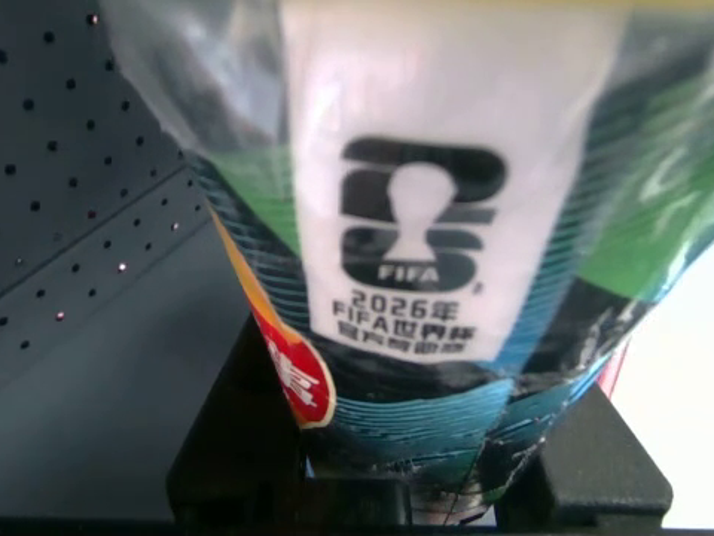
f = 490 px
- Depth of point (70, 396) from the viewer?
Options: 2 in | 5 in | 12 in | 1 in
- 12 in
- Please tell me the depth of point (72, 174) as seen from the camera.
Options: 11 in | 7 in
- 11 in
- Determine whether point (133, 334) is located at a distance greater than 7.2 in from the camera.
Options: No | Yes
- Yes
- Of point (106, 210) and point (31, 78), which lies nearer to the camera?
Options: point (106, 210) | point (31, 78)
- point (31, 78)
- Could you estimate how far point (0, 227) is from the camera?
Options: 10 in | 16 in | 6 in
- 10 in
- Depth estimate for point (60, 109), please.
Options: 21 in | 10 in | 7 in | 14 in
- 10 in
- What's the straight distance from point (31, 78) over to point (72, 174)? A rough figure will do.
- 2 in
